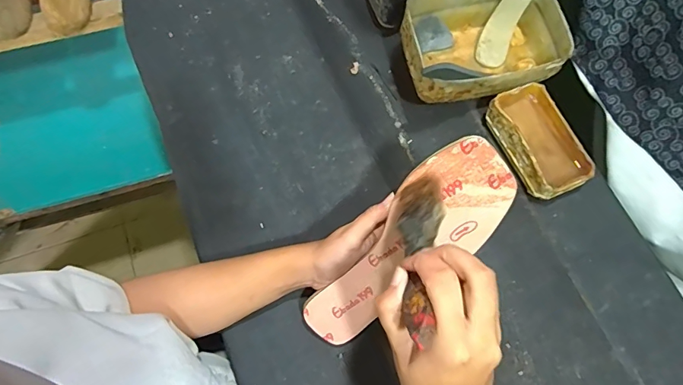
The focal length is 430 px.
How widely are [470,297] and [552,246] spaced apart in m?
0.284

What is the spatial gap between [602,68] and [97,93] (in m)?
0.844

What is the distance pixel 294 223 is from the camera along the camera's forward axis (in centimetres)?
48.5

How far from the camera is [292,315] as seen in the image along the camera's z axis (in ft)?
1.491

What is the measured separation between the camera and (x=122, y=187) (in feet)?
2.536

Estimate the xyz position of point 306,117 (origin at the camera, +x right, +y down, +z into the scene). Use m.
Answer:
(-0.042, -0.091, 0.524)

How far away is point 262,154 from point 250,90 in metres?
0.089

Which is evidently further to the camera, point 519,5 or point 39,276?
point 519,5

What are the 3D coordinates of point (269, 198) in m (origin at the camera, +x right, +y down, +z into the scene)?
(-0.082, 0.007, 0.493)

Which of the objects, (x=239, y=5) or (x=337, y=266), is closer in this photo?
(x=337, y=266)

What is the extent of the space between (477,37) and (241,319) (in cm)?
44.3

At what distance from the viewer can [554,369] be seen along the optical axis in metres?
0.468

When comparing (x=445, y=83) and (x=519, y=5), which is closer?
(x=445, y=83)

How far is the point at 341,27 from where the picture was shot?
0.615 metres

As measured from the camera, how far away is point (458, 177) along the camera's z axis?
356 mm

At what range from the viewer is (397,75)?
581mm

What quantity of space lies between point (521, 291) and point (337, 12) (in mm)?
447

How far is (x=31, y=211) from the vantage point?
74.9cm

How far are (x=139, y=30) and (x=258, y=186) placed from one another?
0.870 feet

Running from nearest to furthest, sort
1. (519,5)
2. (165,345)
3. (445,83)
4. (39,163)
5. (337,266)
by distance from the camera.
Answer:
(165,345) → (337,266) → (445,83) → (519,5) → (39,163)

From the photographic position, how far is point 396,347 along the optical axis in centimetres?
27.1

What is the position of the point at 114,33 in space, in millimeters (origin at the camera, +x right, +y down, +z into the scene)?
(-457, -321, 871)

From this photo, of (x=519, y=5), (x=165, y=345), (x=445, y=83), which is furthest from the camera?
(x=519, y=5)
